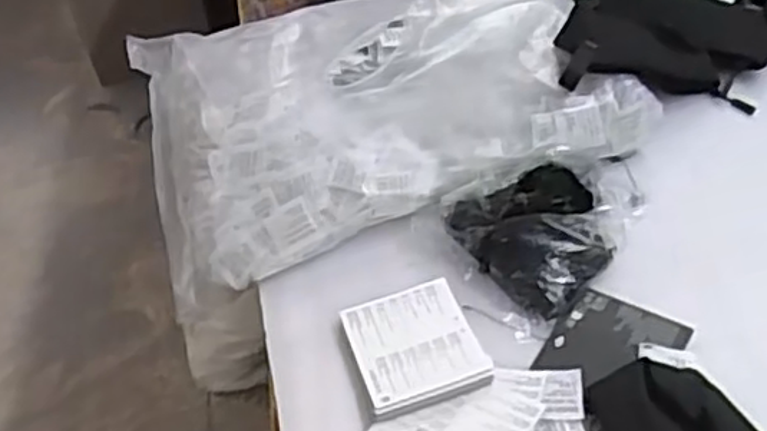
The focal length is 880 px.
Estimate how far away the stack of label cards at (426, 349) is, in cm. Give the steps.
Opposite edges: (358, 373), (474, 332)
True size ≈ 9.3 cm
Size in the image = √((474 − 358)² + (373 − 332)²) = 123 px
Distance from the camera = focal length × true size / size in the image = 880 × 9.3 / 123 = 66.5 cm
